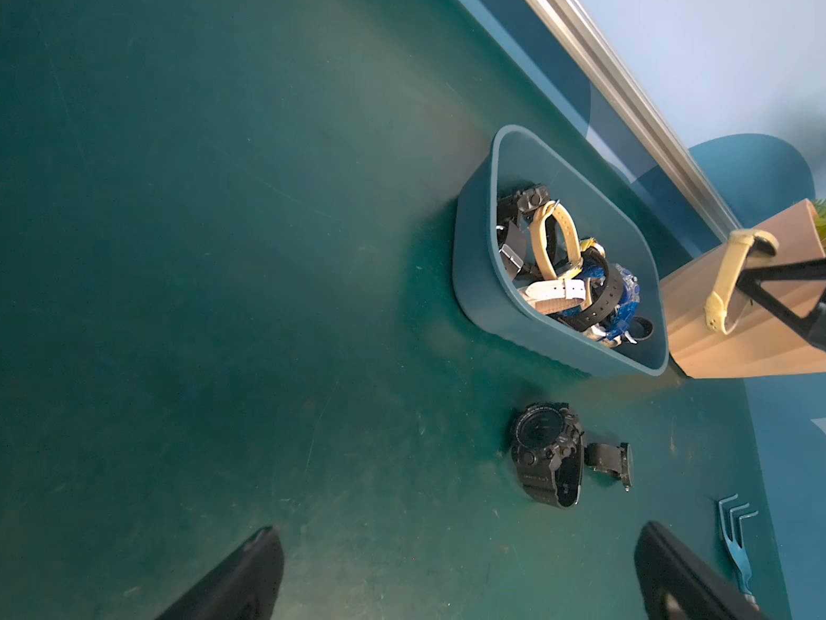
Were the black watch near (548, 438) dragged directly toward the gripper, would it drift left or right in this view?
Left.
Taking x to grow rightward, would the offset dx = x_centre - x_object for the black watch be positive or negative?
Negative.
